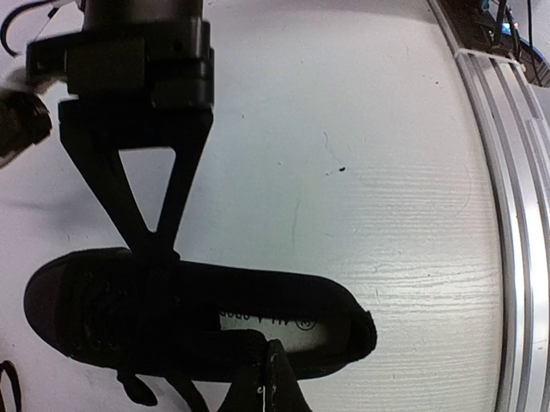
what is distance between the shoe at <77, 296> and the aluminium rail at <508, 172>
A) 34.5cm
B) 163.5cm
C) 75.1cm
A) 34.5cm

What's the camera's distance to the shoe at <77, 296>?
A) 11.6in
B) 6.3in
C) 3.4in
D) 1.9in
B) 6.3in

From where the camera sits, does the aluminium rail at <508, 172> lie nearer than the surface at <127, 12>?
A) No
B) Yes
A) No

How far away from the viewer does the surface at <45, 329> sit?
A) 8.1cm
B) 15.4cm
B) 15.4cm

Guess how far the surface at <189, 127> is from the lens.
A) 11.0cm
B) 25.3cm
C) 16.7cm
A) 11.0cm

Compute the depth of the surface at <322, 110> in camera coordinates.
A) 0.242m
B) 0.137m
A) 0.242m

